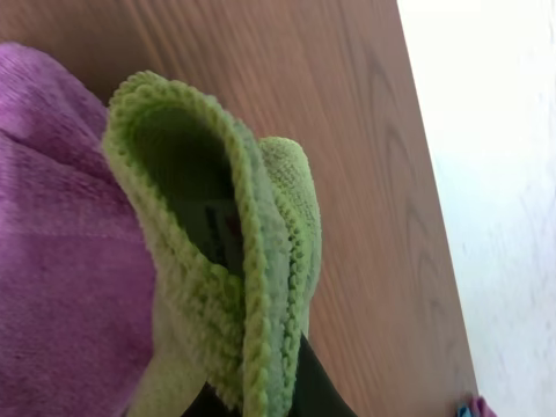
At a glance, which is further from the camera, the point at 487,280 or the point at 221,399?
the point at 487,280

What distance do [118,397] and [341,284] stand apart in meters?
0.25

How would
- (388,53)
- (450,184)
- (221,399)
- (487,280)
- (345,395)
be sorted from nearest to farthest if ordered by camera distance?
1. (221,399)
2. (345,395)
3. (388,53)
4. (450,184)
5. (487,280)

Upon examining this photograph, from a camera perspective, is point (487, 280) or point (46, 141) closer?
point (46, 141)

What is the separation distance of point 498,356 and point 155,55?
0.91m

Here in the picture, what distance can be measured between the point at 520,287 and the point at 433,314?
194 mm

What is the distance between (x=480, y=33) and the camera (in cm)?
45.6

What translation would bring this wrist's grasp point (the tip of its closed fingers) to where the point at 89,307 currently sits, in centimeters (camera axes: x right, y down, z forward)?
(-8.4, 1.3, 7.9)

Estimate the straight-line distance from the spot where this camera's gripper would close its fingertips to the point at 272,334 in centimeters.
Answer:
3.3

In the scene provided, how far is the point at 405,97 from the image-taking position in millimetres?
480

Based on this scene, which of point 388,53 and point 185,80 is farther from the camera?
point 388,53

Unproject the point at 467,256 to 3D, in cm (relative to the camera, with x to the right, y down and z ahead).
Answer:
(33.8, 8.6, 68.4)

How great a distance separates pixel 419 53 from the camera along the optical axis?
0.49m

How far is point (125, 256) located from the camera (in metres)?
0.18

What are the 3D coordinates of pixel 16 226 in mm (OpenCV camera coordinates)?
(-115, 8, 159)

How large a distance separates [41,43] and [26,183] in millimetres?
65

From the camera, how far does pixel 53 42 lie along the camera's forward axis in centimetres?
17.0

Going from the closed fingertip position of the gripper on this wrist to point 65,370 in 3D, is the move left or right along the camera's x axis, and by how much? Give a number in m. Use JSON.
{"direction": "left", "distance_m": 0.091}

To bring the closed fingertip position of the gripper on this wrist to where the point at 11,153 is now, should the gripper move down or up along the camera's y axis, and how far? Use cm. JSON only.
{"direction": "up", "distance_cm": 5.8}

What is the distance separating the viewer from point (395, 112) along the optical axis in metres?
0.46

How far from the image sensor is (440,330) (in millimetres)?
647

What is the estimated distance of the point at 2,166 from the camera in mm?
153

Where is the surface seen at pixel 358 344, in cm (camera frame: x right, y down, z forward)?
(8.9, 15.1, 42.0)

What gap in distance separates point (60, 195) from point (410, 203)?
0.44 meters

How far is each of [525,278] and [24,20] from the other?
0.76 metres

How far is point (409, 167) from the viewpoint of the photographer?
502 mm

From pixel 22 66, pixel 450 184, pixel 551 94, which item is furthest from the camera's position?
pixel 450 184
